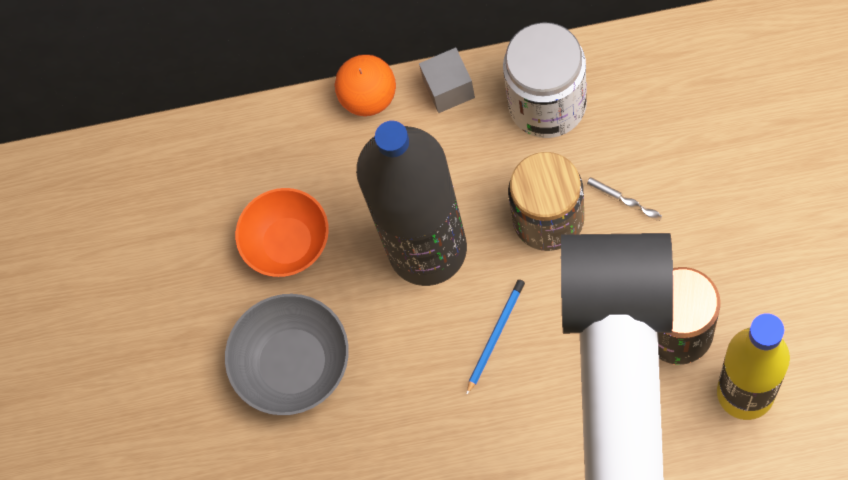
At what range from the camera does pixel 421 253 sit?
1608mm

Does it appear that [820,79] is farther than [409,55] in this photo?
No

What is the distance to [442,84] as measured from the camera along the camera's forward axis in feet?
5.70

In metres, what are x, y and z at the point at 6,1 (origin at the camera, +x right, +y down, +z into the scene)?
(-0.540, -0.309, 2.026)

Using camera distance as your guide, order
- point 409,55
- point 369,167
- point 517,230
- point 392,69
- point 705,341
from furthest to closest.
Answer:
point 409,55, point 392,69, point 517,230, point 705,341, point 369,167

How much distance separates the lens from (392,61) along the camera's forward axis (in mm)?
2363

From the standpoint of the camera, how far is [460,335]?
5.528ft

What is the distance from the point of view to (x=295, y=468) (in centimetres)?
165.6

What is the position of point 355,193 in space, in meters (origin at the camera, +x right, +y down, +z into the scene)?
(-0.077, -0.052, 1.754)

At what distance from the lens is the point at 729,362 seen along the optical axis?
1498mm

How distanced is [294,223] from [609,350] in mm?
782

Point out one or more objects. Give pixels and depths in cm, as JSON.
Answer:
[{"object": "pencil", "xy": [495, 334], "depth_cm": 167.2}]

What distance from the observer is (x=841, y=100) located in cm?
172.8

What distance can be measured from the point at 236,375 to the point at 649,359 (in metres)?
0.74

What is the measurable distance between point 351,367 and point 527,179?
280 mm

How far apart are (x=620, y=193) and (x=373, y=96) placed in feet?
0.96

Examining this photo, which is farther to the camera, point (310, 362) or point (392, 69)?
point (392, 69)

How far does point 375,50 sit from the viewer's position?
2.32 metres
